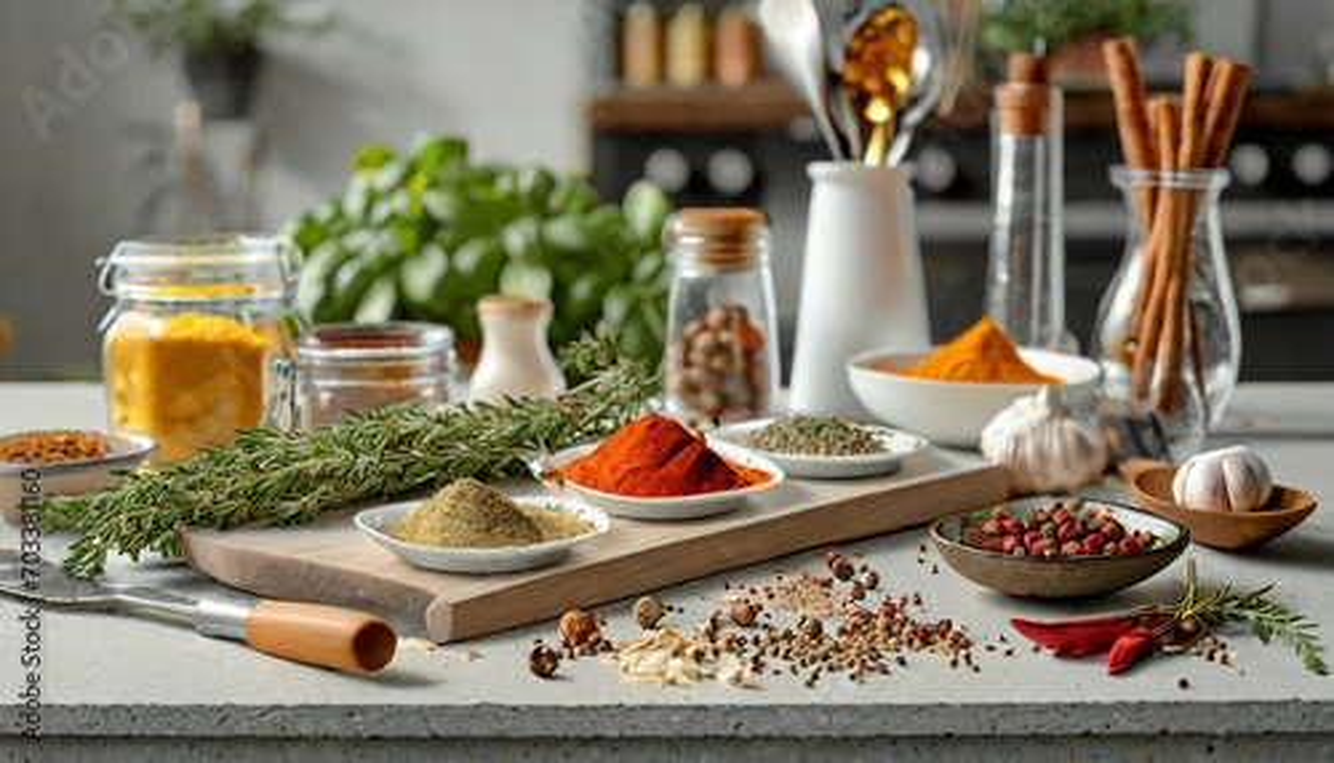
From where the picture was taken, the glass jar of cinnamon sticks at (1172, 252) is about 5.3 feet away.
The range from the camera to the small white bowl of yellow powder at (481, 529) is 4.3 feet.
The cinnamon stick at (1156, 249) sits 5.3 feet from the camera.
